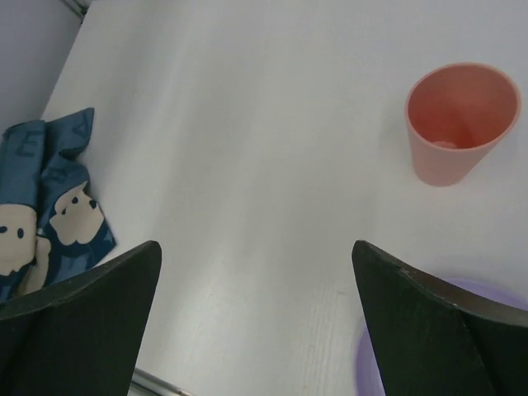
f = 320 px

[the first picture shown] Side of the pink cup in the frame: right.
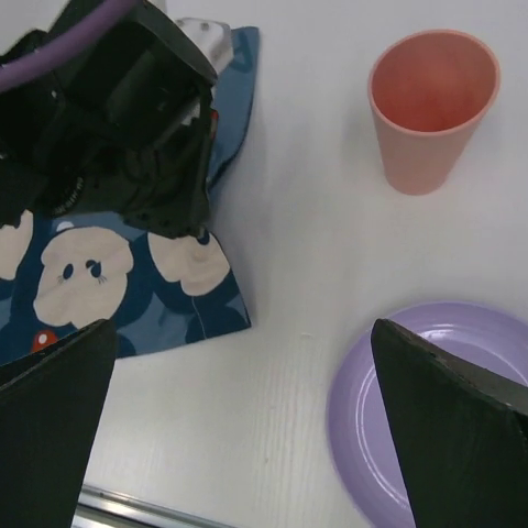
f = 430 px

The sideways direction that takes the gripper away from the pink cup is left.
